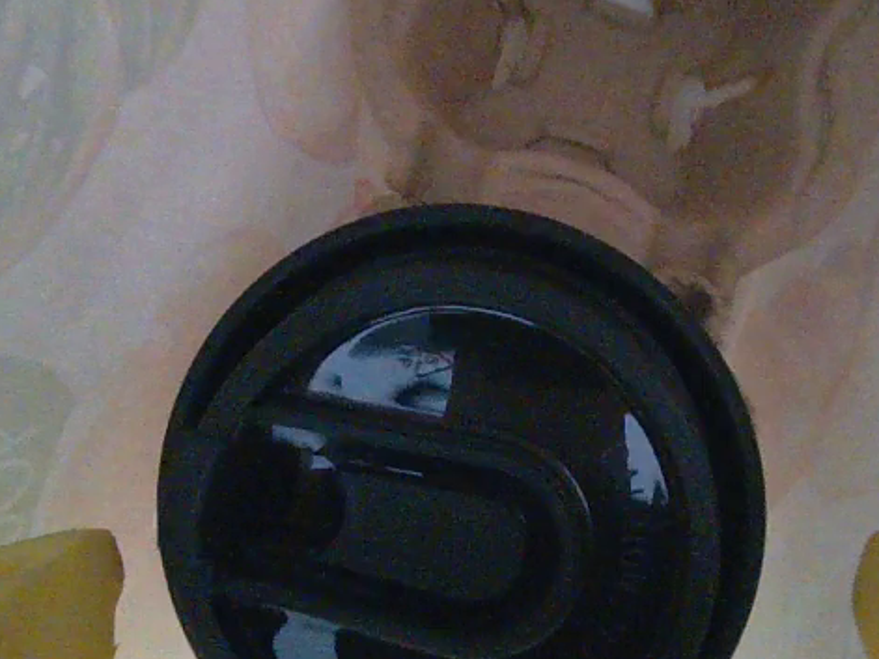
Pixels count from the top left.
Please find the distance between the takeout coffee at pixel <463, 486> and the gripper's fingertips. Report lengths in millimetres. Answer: 15 millimetres
